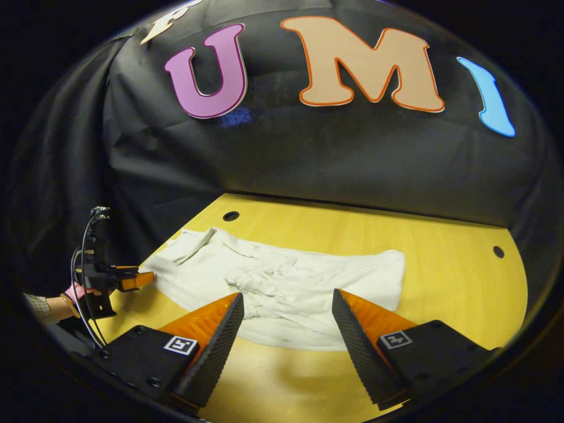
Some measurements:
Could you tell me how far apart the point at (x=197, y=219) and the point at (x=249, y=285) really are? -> 0.450 metres.
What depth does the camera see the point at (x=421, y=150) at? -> 0.338 metres.
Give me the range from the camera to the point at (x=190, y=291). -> 0.341 metres.
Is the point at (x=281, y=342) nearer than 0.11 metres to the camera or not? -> No.
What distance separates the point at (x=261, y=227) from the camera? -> 0.543 metres.
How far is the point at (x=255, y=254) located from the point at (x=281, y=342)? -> 0.231 metres.
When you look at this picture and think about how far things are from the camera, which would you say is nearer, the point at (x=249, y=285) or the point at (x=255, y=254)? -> The point at (x=249, y=285).
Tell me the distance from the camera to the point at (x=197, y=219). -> 0.635 metres.
